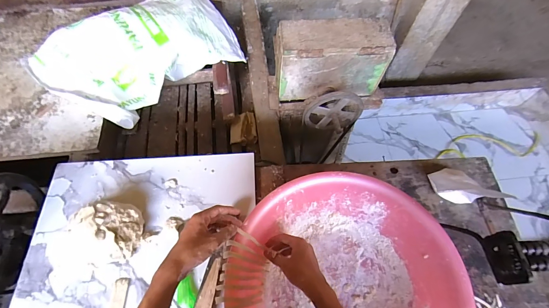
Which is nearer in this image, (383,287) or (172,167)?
(383,287)

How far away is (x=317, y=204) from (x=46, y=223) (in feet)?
2.027

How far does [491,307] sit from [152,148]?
117.1 cm

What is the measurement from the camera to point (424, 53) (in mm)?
1778

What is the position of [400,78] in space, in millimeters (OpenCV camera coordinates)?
(842, -509, 1937)

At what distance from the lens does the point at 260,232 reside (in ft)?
1.900

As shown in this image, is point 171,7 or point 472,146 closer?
point 171,7

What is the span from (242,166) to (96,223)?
0.328 meters

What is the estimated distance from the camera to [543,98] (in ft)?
5.705

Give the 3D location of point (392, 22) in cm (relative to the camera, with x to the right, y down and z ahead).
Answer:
(69.5, -77.4, 171.0)

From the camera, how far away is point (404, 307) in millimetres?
586

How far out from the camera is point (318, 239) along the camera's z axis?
0.648 m

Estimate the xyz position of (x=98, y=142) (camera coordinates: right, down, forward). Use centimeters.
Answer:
(-61.4, -4.2, 101.2)

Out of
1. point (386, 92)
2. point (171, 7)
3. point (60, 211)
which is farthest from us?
point (386, 92)

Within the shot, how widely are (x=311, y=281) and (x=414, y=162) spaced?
18.08 inches

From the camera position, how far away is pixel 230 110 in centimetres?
122.5

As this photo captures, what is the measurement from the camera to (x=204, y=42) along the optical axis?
104.6cm

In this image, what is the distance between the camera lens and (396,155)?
5.740ft

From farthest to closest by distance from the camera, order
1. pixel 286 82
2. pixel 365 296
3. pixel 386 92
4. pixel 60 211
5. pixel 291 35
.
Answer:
pixel 386 92 > pixel 286 82 > pixel 291 35 > pixel 60 211 > pixel 365 296

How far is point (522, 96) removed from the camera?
181.7 cm

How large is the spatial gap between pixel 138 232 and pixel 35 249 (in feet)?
0.737

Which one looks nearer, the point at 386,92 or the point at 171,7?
the point at 171,7

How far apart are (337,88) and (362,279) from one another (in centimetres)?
64.8
